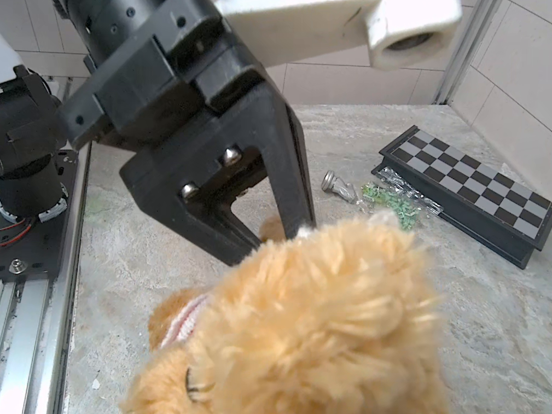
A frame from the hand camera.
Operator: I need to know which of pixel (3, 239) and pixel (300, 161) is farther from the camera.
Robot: pixel (3, 239)
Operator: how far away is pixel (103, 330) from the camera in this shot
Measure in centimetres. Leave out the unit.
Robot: 35.5
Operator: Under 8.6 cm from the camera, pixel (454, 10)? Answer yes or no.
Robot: no
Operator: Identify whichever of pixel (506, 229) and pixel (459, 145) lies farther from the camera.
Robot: pixel (459, 145)
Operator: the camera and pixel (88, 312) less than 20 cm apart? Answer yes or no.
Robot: no
